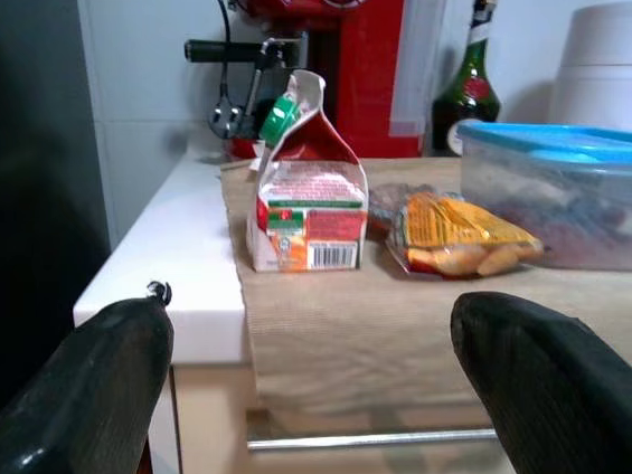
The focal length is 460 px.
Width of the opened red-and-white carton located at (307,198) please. 6 cm
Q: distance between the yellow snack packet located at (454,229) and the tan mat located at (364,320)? 9 cm
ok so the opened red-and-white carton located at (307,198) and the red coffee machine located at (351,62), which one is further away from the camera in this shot The red coffee machine
